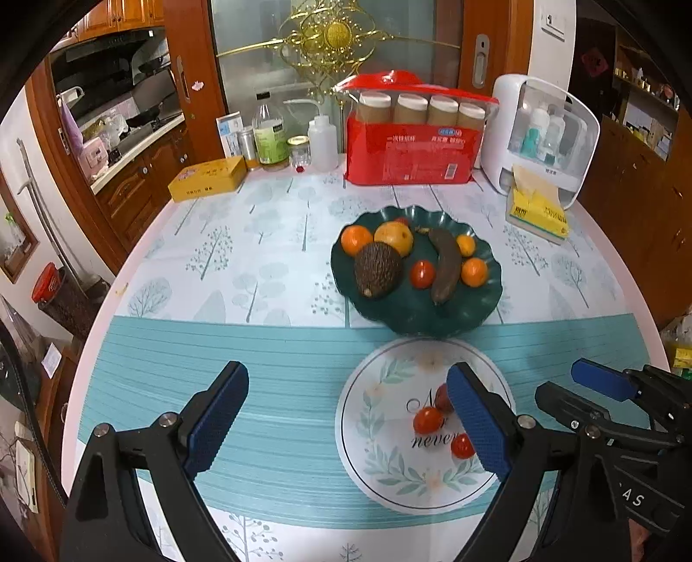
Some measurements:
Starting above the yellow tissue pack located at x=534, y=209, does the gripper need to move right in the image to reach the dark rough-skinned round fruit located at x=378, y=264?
no

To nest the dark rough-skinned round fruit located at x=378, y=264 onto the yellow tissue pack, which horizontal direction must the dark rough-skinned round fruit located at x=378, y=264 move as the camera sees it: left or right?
right

